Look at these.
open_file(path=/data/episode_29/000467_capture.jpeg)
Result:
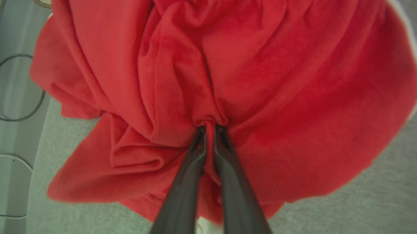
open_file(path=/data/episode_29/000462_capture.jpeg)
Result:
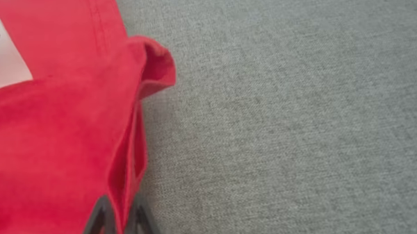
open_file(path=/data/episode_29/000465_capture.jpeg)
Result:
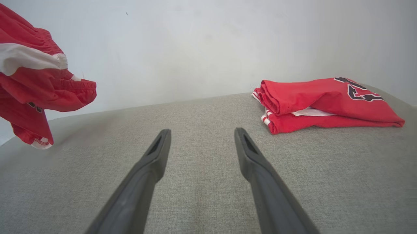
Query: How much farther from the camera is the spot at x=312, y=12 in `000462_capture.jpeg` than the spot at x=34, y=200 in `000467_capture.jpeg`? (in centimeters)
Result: 7.7 cm
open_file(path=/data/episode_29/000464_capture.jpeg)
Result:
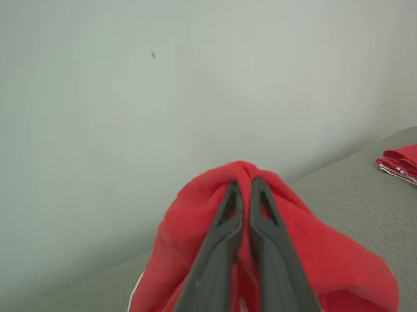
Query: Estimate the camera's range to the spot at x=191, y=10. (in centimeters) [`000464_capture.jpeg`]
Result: 36.5 cm
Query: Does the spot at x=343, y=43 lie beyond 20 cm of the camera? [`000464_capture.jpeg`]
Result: yes
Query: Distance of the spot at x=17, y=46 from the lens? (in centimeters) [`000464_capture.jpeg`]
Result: 31.5 cm
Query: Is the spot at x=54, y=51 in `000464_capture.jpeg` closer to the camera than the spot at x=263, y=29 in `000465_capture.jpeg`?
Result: yes
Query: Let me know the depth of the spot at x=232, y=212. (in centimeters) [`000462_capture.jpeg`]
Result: 12.3 cm
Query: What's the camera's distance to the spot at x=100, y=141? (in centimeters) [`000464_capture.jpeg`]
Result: 40.6 cm
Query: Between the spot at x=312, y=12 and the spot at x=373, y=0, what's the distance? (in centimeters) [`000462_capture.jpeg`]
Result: 3.3 cm
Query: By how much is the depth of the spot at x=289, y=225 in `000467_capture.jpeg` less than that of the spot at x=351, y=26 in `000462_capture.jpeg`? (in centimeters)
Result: 10.7 cm
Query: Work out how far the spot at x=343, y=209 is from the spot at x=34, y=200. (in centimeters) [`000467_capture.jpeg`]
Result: 23.4 cm
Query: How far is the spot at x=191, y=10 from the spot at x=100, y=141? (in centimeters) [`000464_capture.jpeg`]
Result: 22.9 cm
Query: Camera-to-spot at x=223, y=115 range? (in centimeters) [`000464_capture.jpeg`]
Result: 47.2 cm
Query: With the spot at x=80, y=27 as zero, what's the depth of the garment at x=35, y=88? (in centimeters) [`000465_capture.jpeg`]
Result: -28.0 cm
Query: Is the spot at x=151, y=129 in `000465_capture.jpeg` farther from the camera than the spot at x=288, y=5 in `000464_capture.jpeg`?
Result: no
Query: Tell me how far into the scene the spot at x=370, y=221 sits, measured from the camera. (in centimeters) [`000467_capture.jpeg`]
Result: 8.4 cm
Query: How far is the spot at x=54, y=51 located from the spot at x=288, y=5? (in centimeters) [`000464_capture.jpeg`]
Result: 34.6 cm
